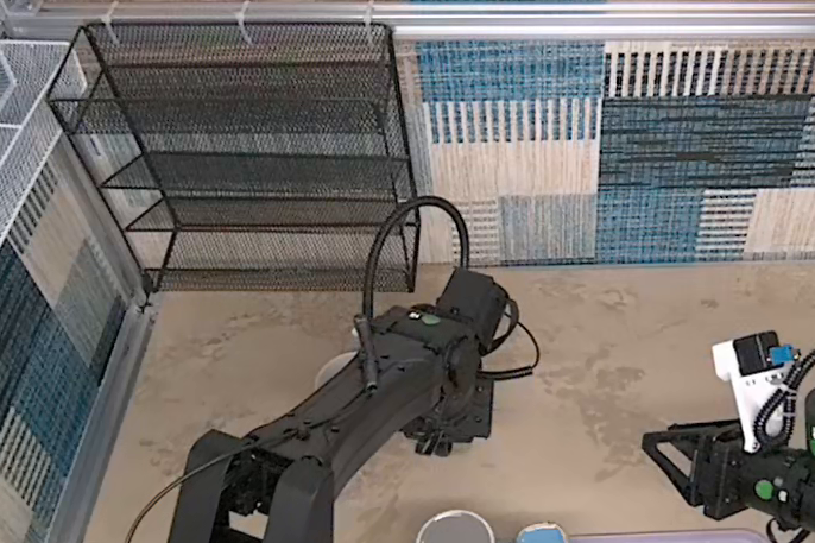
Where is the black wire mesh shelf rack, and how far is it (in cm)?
(232, 156), 112.2 cm
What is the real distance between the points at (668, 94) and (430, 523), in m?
0.579
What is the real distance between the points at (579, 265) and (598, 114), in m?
0.237
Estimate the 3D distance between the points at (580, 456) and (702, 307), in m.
0.288
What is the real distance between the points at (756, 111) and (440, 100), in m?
0.383
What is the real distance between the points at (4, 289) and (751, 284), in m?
0.898
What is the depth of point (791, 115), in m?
1.100
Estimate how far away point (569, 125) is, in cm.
110.2
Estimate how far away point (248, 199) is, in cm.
117.2
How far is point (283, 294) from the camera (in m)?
1.223
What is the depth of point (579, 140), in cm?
112.1
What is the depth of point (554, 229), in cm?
123.2
